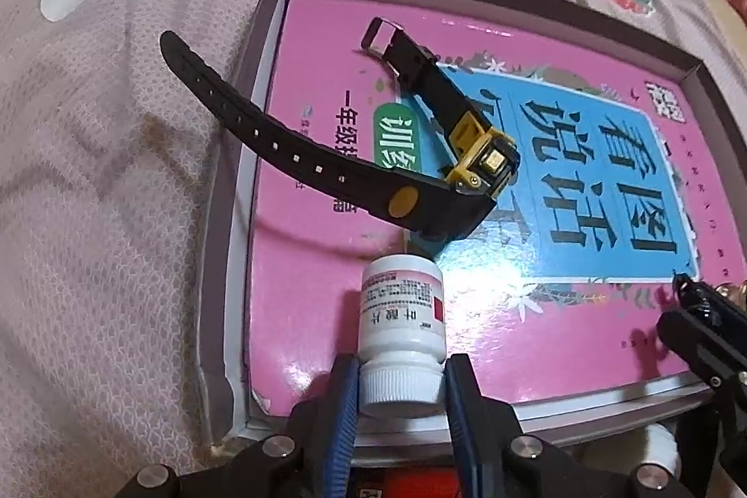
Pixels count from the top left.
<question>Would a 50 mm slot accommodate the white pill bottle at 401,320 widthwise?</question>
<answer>yes</answer>
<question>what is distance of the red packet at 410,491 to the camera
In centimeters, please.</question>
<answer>Its depth is about 13.6 cm.</answer>
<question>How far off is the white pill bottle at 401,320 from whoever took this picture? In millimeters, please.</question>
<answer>About 118 mm.</answer>
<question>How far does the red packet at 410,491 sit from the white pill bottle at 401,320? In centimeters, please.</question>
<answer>Estimated: 6.9 cm.</answer>
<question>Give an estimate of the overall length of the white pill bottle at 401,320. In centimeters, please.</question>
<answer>About 4.9 cm, I think.</answer>
